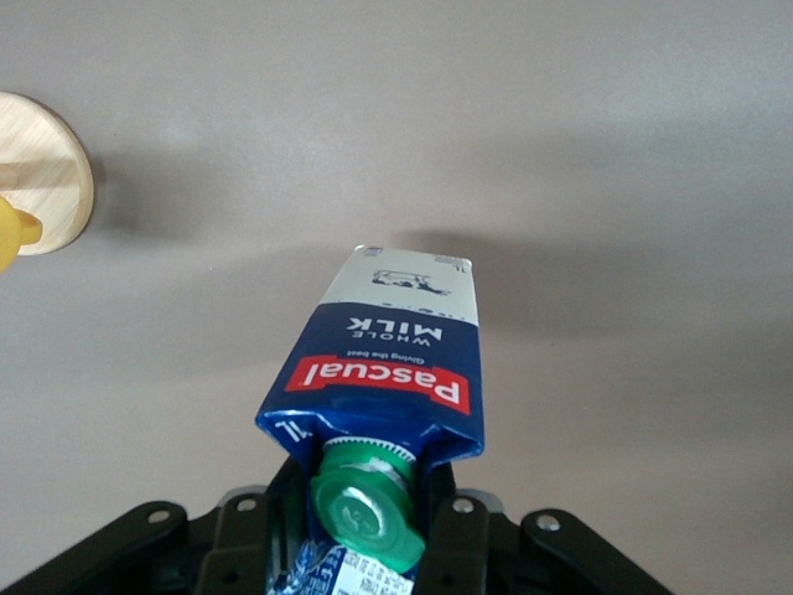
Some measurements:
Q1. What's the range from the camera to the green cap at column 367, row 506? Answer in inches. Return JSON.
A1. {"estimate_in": 5.1}

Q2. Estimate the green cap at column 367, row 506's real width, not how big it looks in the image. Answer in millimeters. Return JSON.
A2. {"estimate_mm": 29}

